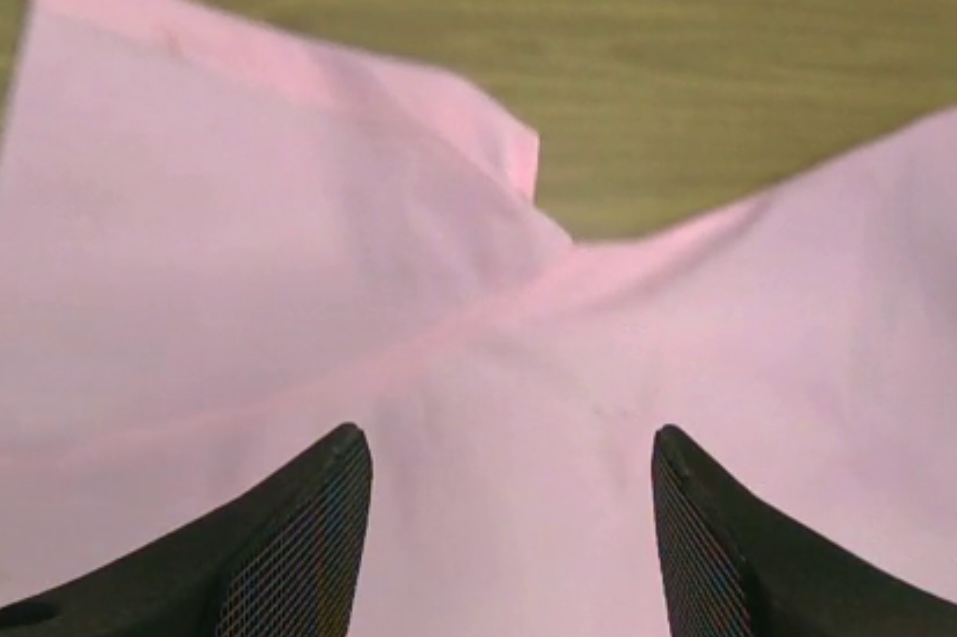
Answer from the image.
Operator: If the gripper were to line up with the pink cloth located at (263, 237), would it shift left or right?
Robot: That's left.
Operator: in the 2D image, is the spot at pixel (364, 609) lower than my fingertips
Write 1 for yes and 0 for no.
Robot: 1.
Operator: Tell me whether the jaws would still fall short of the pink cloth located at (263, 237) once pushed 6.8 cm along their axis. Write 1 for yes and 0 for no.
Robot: 1
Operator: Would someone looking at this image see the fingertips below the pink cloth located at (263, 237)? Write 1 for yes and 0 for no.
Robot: 1.
